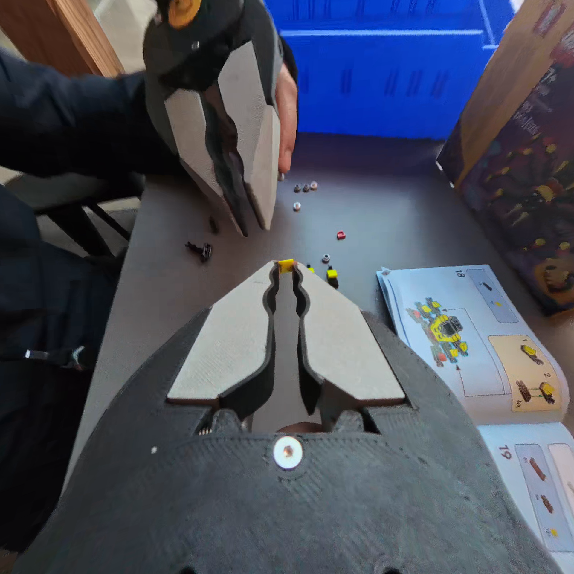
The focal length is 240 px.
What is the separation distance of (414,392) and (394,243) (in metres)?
0.20

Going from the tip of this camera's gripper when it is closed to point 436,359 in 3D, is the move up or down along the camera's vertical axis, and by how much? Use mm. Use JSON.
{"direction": "down", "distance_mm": 66}

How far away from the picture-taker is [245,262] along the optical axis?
0.24 meters

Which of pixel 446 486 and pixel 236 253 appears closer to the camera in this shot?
pixel 446 486

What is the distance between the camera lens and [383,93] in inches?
10.29

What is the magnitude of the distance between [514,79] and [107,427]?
317 millimetres

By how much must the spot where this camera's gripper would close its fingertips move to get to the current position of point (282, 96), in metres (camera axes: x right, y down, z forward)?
(-0.003, -0.109, 0.003)

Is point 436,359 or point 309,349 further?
point 436,359

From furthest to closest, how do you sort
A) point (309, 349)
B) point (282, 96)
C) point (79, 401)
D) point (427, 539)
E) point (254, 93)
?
point (79, 401)
point (282, 96)
point (254, 93)
point (309, 349)
point (427, 539)

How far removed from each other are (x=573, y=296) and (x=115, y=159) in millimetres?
471

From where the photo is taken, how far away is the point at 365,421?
61mm

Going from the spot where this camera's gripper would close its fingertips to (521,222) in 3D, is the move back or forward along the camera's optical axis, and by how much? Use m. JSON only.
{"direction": "forward", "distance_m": 0.050}

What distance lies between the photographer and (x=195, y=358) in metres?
0.07

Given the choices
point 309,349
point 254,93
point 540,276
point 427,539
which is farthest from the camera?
point 540,276

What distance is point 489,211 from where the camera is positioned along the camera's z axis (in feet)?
0.75

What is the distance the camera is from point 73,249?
1.10m

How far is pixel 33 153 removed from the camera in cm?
26.9

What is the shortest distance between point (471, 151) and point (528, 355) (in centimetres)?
19.2

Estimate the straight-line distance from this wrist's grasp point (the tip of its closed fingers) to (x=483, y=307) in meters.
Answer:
0.17

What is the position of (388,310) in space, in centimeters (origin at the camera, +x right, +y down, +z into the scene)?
(8.6, 2.0, 20.4)

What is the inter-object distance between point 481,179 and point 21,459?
510 millimetres

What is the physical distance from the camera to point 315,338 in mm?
83

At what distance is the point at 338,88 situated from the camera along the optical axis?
0.27 metres

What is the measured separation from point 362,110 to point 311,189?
0.11m

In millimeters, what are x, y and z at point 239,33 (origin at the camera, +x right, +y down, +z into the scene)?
(-26, -143, 135)

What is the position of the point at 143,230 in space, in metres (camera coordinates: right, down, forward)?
(-0.160, -0.063, 0.269)
